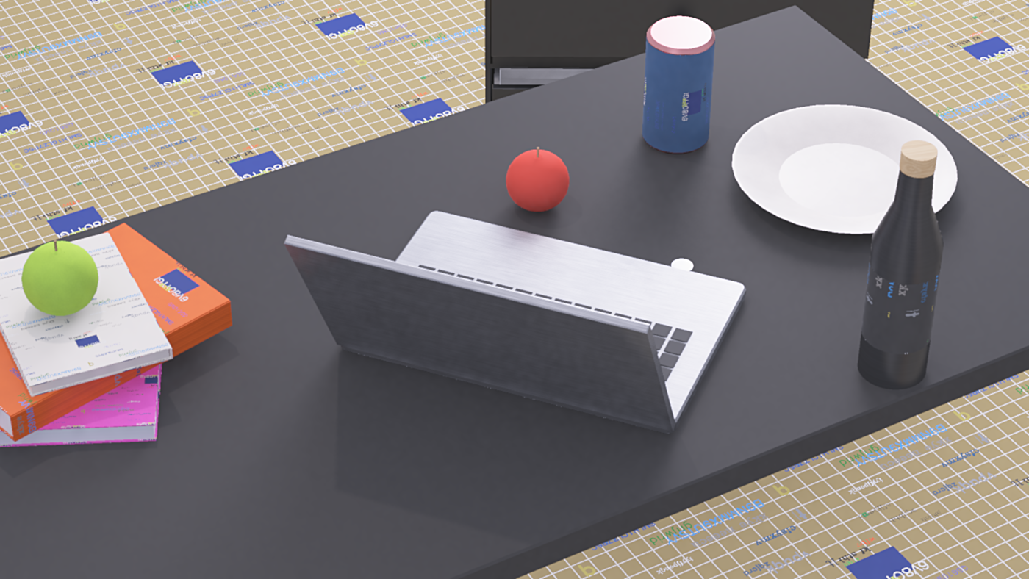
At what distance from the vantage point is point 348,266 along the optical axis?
2.002 m

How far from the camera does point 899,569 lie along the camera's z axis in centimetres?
329.7

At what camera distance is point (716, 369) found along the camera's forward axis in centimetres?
215.9

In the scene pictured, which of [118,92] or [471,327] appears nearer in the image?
[471,327]

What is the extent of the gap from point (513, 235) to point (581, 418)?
0.253m

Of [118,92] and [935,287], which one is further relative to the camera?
[118,92]

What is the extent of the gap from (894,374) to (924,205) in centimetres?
16.9

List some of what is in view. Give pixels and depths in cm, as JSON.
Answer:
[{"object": "bottle", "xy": [903, 278], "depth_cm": 206.5}, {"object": "can", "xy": [678, 84], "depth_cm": 236.7}]

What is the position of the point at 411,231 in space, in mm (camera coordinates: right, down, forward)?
(-96, -55, 2319)

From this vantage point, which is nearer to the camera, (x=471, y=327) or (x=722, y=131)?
(x=471, y=327)

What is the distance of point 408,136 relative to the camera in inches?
96.20

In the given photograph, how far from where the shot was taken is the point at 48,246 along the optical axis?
2103 mm

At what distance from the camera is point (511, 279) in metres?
2.241

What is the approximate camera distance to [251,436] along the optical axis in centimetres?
208.6

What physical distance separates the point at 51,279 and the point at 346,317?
250mm

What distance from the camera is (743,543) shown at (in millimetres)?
3335

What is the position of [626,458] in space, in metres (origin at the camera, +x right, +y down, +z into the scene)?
(0.094, 0.141, 2.067)

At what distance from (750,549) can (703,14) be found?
727 mm
